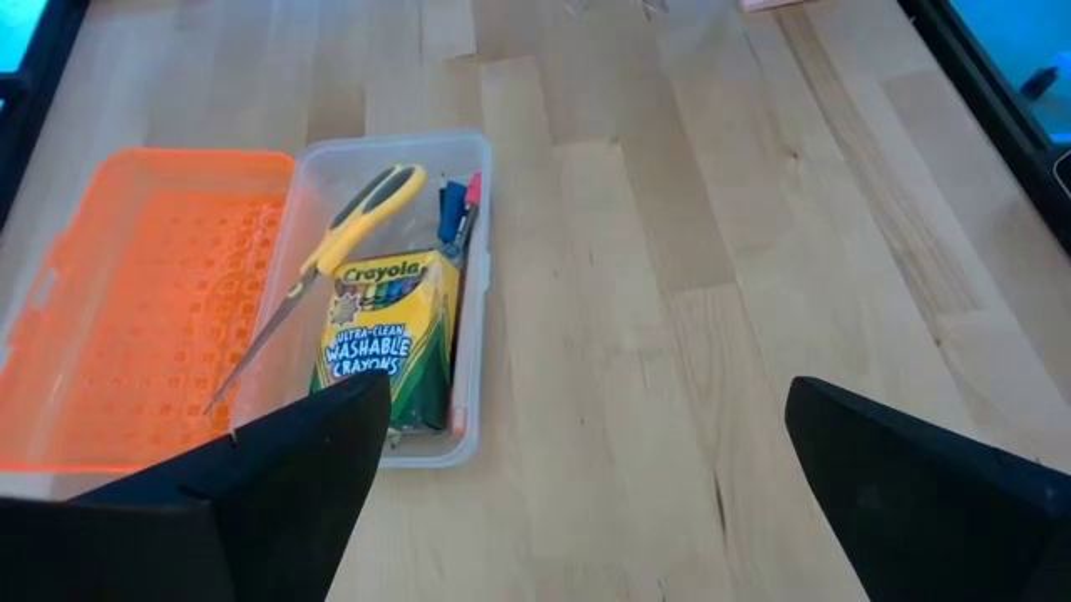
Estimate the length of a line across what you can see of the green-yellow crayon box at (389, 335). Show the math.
Physical size ≈ 7.5 cm
Edge pixels: (323, 328), (453, 342)
Size in the image = √((453 − 323)² + (342 − 328)²) = 131 px
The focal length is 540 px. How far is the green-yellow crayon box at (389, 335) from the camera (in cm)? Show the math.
Distance = focal length × physical size / size in the image = 540 × 7.5 / 131 = 30.9 cm
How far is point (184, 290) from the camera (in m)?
0.361
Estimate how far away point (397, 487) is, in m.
0.297
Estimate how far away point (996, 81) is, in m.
0.359
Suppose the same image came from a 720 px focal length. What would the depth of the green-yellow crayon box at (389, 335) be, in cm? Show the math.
Distance = focal length × physical size / size in the image = 720 × 7.5 / 131 = 41.2 cm
